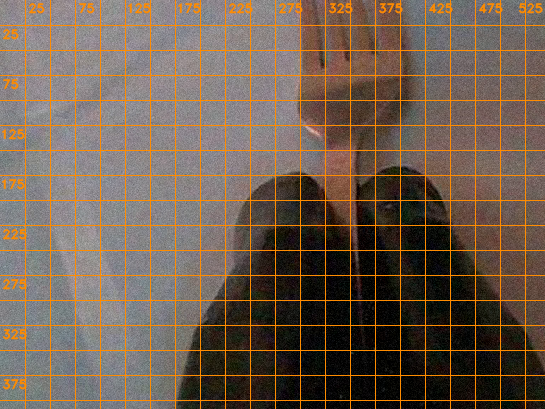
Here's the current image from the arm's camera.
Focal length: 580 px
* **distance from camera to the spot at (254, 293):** 6.7 cm
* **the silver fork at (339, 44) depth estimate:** 12.8 cm
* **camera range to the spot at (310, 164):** 11.6 cm
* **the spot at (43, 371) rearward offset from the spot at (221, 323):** 4.4 cm
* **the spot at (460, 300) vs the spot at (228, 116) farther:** The spot at (228, 116)
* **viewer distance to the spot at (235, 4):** 15.0 cm
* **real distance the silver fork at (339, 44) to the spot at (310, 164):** 3.2 cm
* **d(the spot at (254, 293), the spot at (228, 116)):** 6.9 cm
